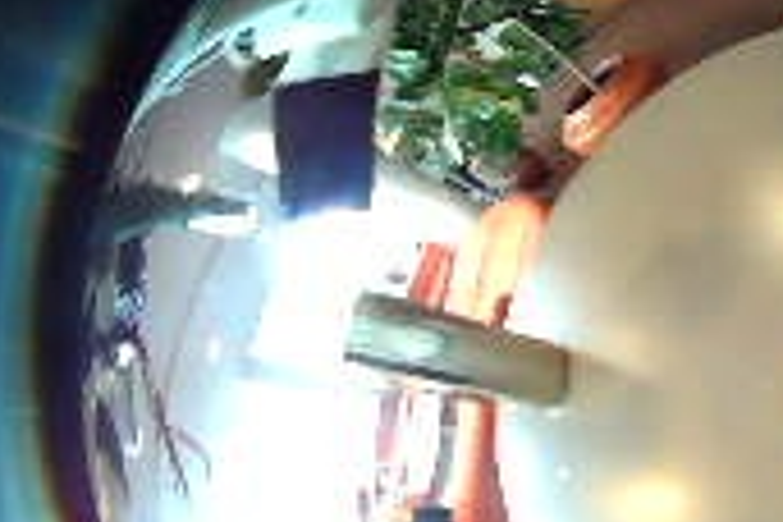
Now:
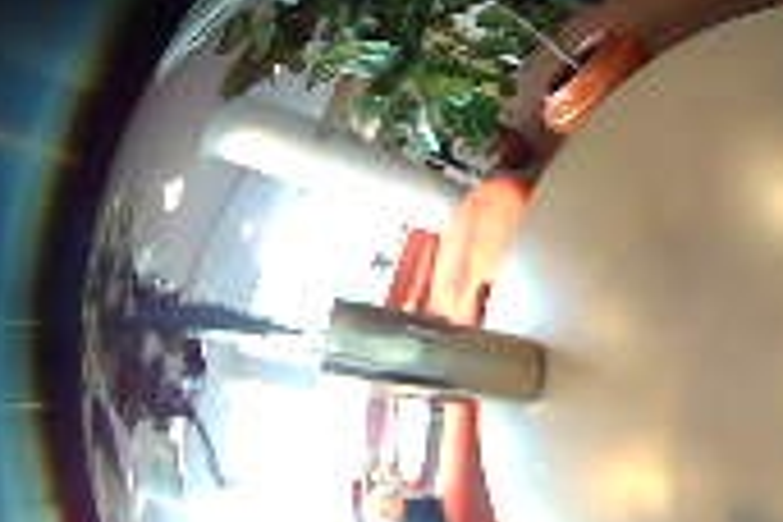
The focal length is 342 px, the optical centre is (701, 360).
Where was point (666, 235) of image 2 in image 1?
[684, 253]
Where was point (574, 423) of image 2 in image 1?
[594, 429]
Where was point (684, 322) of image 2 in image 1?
[702, 336]
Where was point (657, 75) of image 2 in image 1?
[672, 96]
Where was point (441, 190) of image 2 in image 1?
[460, 205]
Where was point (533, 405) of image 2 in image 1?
[555, 409]
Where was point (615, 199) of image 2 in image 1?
[634, 217]
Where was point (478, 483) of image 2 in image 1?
[492, 490]
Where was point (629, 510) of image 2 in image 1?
[648, 518]
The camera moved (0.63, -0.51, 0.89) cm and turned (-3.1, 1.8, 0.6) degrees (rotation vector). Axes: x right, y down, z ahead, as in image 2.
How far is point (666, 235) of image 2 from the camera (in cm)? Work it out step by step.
Same point in image 1: (684, 253)
Lens distortion: small
Without the rotation = (684, 253) rotated by (3.1, -1.8, -0.6) degrees = (672, 232)
Shift in x = 672 - 666 = 6 px, too small to triangulate
Depth by eye: about 35.7 cm
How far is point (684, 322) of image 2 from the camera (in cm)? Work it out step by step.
Same point in image 1: (702, 336)
Lens distortion: small
Without the rotation = (702, 336) rotated by (3.1, -1.8, -0.6) degrees = (691, 317)
Shift in x = 691 - 684 = 7 px, too small to triangulate
Depth by eye: about 32.5 cm
